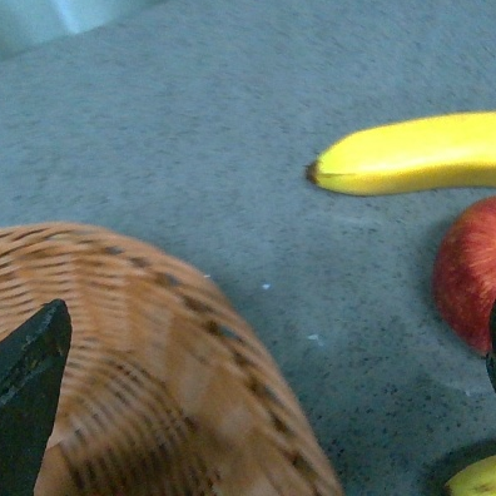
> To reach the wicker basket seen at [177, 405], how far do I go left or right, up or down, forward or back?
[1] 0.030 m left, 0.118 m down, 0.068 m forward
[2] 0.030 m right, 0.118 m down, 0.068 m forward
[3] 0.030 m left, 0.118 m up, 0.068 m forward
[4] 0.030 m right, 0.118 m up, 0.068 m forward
[1] 0.030 m left, 0.118 m down, 0.068 m forward
